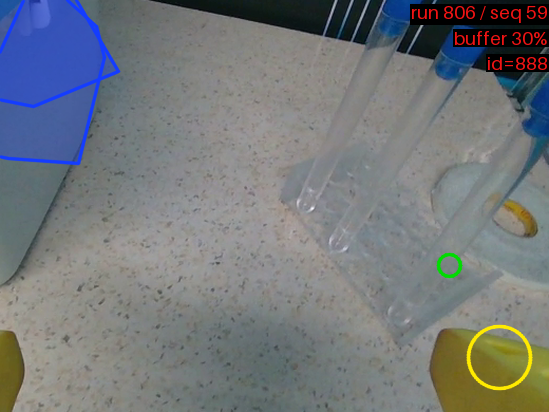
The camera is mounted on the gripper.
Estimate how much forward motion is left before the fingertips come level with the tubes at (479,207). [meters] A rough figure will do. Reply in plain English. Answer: 0.11 m ahead.
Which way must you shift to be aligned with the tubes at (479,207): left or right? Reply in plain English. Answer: Pretty sure it's right.
